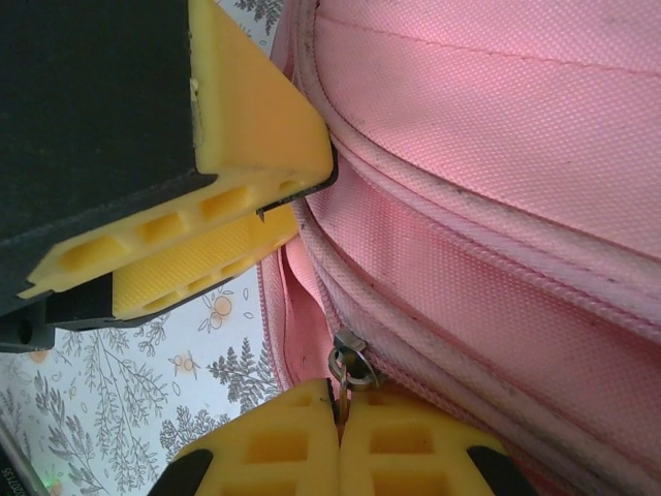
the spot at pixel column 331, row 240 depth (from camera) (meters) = 0.10
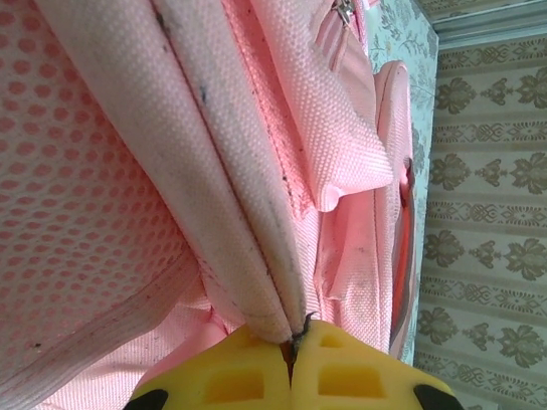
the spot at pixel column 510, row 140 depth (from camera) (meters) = 0.65
